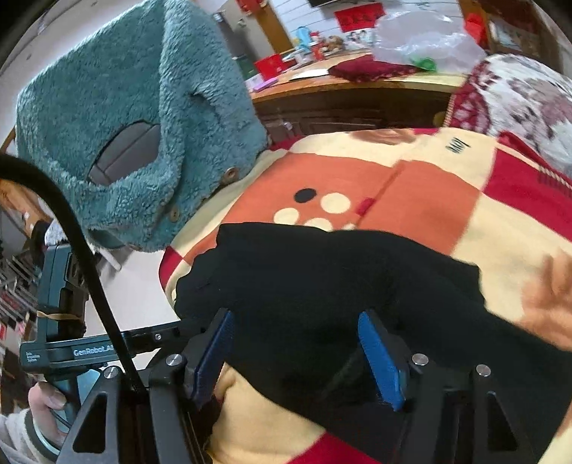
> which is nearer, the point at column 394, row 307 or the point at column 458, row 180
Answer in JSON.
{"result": "point at column 394, row 307"}
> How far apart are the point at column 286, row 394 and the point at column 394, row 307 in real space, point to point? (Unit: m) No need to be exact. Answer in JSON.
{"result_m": 0.10}
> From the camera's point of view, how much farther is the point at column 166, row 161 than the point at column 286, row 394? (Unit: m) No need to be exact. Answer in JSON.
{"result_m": 0.19}
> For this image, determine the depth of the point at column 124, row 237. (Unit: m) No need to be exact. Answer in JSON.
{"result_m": 0.33}
